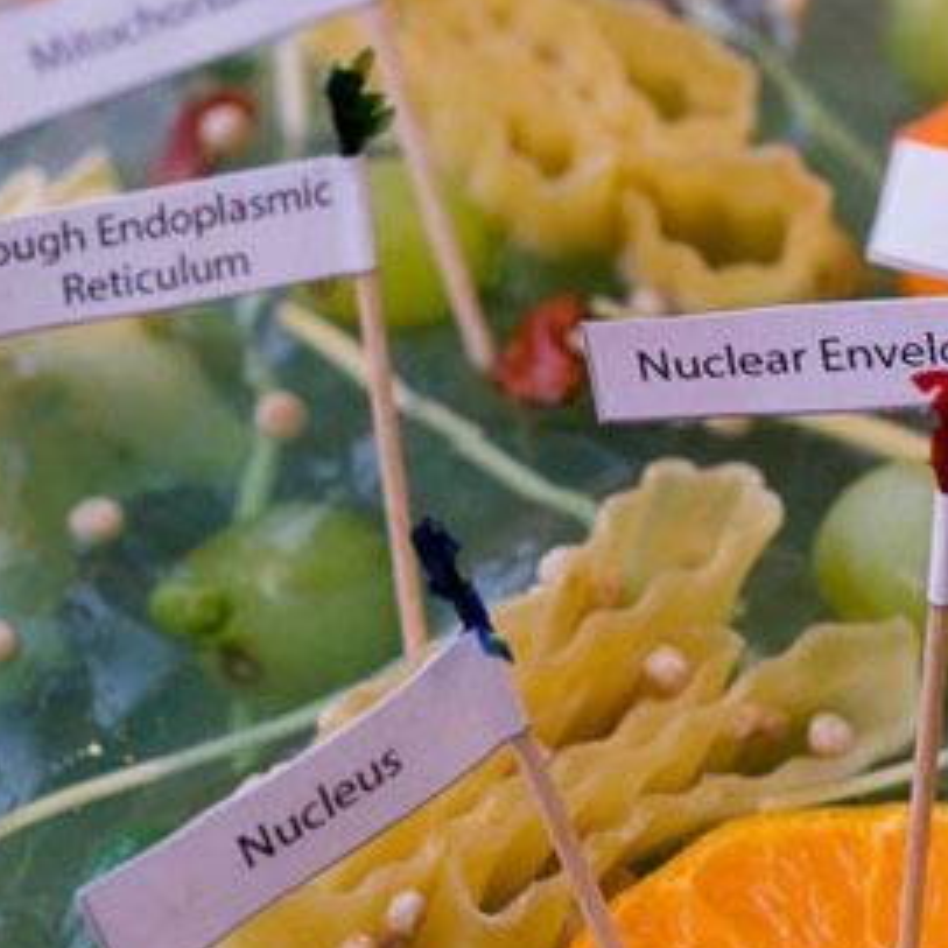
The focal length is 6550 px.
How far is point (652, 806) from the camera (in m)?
0.574
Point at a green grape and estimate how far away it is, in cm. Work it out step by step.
Position in the image: (285, 603)
Endpoints: (152, 617), (393, 589)
Span in pixels = sqrt((393 - 152)^2 + (617 - 589)^2) = 243 px
Physical span ≈ 2.2 cm
Depth = focal length * physical span / span in pixels = 6550 * 2.2 / 243 = 59.3 cm
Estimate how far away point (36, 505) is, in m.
0.611
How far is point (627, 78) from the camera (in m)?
0.654
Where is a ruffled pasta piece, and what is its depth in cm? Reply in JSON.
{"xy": [610, 757], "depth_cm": 57.8}
